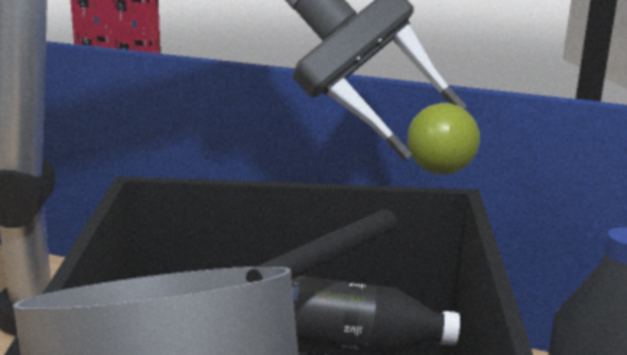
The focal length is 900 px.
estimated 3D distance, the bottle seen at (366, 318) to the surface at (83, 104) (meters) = 0.77
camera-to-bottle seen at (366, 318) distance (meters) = 0.79
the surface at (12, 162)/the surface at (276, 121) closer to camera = surface at (12, 162)
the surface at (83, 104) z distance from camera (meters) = 1.40
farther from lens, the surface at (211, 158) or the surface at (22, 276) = surface at (211, 158)
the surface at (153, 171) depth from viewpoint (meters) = 1.41
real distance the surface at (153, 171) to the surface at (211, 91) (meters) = 0.17
